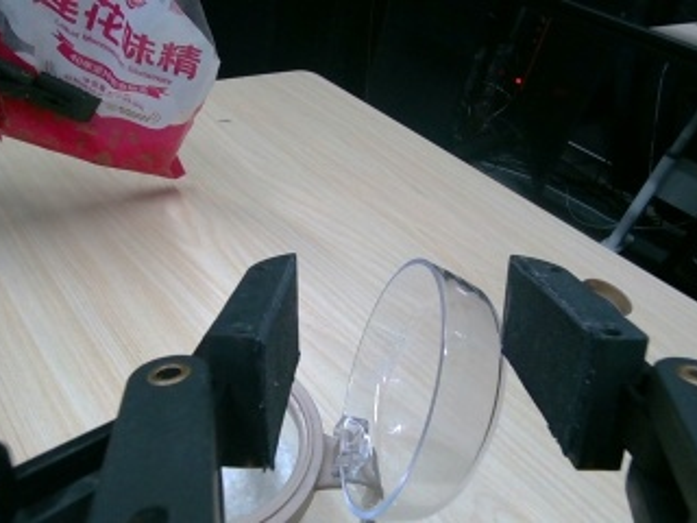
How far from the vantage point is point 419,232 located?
467 mm

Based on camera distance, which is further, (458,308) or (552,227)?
(552,227)

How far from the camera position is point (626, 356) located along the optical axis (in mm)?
69

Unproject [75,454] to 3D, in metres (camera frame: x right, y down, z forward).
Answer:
(-0.036, 0.025, 0.063)

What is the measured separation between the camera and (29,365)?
29.0 centimetres

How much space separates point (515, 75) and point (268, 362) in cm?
214.4

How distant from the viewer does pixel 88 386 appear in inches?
11.25

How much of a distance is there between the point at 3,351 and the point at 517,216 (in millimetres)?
473

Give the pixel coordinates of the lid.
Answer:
(421,386)

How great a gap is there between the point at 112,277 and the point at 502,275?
33.0 centimetres

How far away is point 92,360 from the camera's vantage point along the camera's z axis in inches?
11.79

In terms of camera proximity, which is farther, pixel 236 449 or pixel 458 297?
pixel 458 297

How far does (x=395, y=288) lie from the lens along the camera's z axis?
172mm

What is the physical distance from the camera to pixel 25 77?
1.019 ft

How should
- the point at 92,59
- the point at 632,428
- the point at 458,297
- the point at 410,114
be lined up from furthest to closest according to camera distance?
the point at 410,114 → the point at 92,59 → the point at 458,297 → the point at 632,428

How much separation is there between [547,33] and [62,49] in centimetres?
190.4

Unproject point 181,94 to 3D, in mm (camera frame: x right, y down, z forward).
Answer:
(-125, -126, 359)

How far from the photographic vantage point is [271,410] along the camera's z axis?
0.08 m
